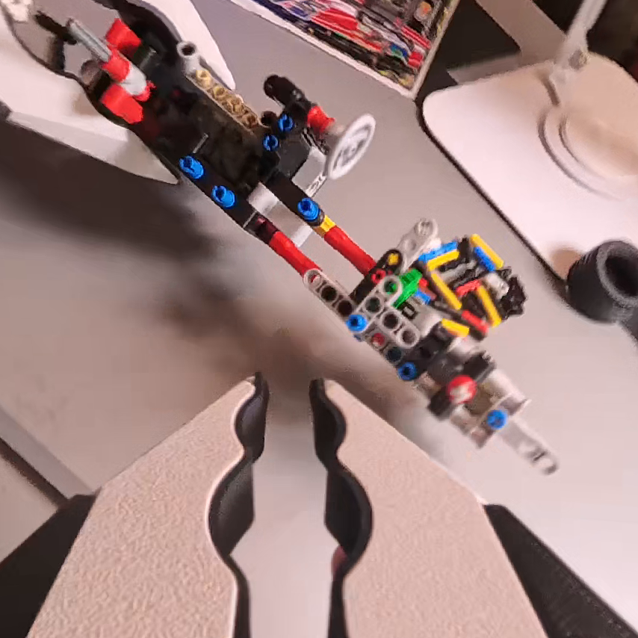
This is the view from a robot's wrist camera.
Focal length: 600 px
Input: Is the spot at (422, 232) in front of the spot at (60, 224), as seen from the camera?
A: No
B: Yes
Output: B
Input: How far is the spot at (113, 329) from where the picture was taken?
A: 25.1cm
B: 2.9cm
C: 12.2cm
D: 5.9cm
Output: A
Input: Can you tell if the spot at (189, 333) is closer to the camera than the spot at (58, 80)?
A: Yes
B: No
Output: B
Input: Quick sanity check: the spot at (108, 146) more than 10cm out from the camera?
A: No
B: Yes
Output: B
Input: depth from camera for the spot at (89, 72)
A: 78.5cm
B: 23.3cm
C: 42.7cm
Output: B
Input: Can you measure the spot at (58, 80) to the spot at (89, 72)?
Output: 1.2cm.
